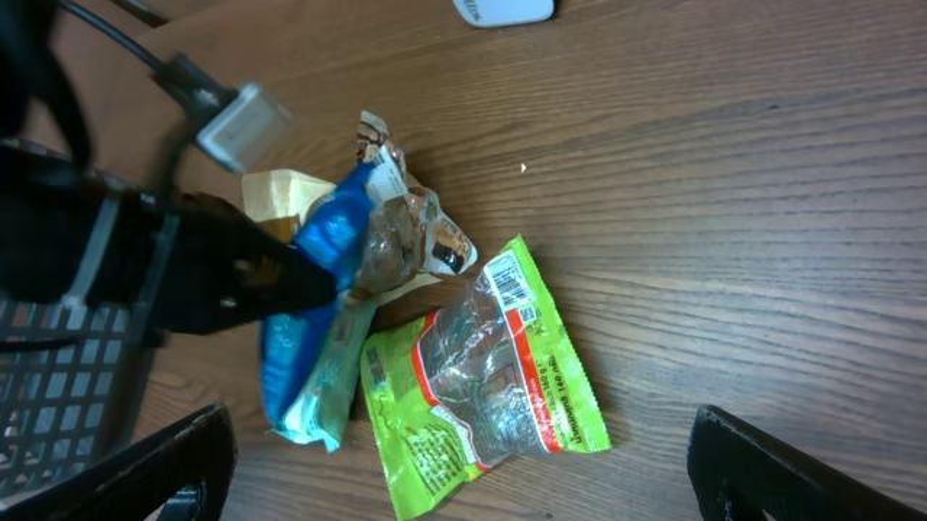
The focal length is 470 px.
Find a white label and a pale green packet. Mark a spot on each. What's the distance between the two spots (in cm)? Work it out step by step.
White label: at (503, 269), depth ≈ 32.7 cm
Pale green packet: at (478, 391), depth ≈ 30.8 cm
Gap across the image ≈ 8.1 cm
Depth gap = 32.7 - 30.8 = 1.9 cm
Straight-line distance = √(gap across the image² + depth gap²) = √(8.1² + 1.9²) = 8.3 cm
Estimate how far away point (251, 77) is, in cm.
62.2
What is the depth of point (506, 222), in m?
0.373
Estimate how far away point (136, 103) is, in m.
0.798
